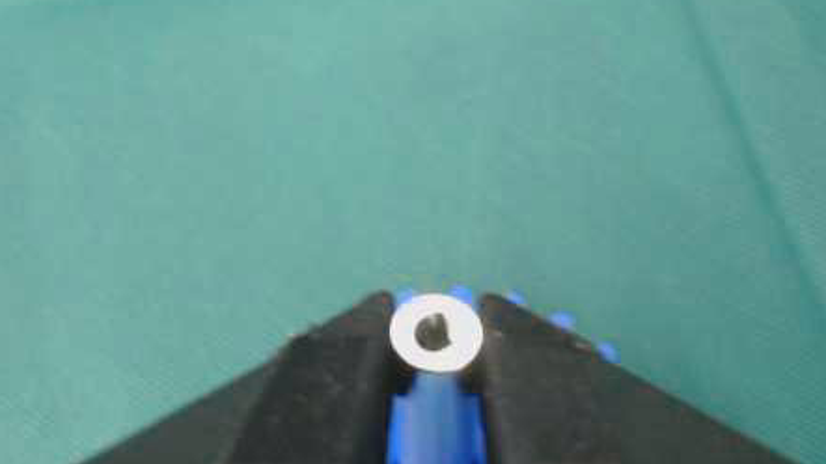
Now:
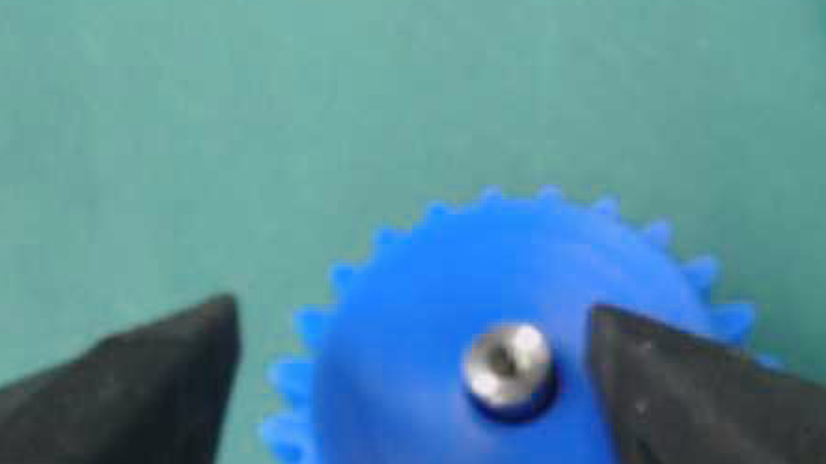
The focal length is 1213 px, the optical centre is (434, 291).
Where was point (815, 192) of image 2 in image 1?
[718, 276]
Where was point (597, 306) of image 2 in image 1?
moved
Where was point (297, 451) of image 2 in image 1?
out of view
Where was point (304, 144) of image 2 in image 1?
[251, 232]
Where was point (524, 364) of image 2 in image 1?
moved
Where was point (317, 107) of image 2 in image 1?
[264, 196]
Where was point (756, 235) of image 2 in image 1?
[663, 316]
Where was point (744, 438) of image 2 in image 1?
on the gripper
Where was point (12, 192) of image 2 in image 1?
out of view
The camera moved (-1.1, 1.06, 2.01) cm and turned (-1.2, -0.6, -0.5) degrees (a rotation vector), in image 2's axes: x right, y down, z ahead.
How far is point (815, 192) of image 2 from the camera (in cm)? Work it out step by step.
Same point in image 1: (718, 276)
Lens distortion: small
With the camera's turn undone = (718, 276) rotated by (1.2, 0.6, 0.5) degrees = (732, 253)
Parallax in x = 732 - 815 = -83 px
Pixels from centre = 732 - 434 = 298 px
Depth = (focal length · move right - pixels from centre · move ahead) / parallax = (1213 · (-1.1) - 298 · 2.01) / (-83) = (-1334.3 - 598.98) / (-83) = -1933.28 / (-83) = 23.3 cm
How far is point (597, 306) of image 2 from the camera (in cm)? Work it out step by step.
Same point in image 1: it moved, so can't triangulate
Depth by eye ≈ 16.9 cm
